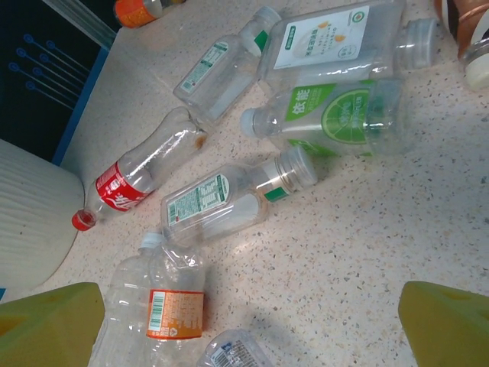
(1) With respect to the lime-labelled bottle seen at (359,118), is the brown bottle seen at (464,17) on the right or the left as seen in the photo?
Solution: Right
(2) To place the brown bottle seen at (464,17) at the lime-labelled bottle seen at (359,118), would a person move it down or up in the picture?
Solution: Down
